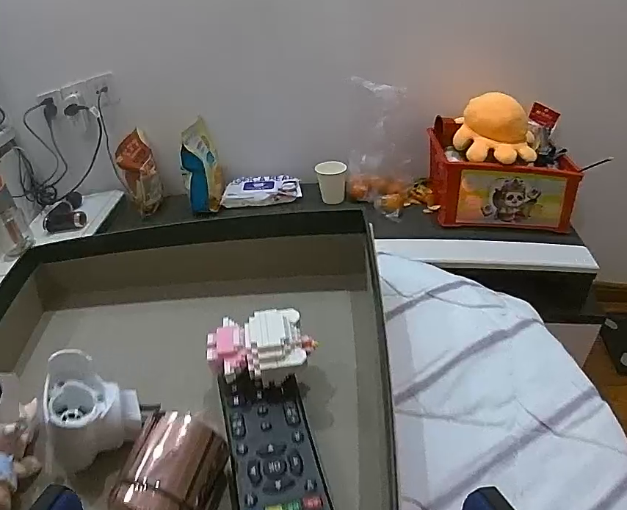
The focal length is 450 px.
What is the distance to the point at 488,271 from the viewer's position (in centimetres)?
88.8

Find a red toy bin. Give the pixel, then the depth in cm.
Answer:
(506, 183), 90.5 cm

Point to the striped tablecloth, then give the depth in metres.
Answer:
(498, 389), 0.246 metres

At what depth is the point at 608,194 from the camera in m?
1.118

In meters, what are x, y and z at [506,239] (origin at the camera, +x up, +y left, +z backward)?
(0.050, -0.420, -0.932)

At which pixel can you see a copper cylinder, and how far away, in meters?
[168, 477], 0.171 meters

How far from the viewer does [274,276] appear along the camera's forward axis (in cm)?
33.6

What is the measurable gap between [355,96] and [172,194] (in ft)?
1.834

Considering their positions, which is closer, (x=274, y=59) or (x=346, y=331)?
(x=346, y=331)

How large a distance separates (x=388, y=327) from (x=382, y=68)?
872 millimetres

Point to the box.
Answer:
(385, 374)

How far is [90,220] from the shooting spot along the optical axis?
42.88 inches

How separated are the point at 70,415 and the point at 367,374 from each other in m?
0.173

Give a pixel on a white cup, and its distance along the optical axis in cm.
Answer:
(80, 411), 21.4 cm

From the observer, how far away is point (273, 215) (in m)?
0.317

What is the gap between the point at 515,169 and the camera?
0.879 meters

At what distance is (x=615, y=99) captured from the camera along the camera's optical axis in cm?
96.3

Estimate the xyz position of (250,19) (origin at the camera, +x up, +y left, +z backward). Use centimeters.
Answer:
(56.1, 12.8, -95.6)

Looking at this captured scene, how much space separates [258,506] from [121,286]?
0.743ft

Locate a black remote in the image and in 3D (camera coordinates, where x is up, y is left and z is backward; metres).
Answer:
[278,477], at (-0.104, 0.016, -0.195)

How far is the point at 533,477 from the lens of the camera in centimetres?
19.8

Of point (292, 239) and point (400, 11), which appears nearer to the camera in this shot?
point (292, 239)

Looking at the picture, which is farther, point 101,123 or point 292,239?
point 101,123
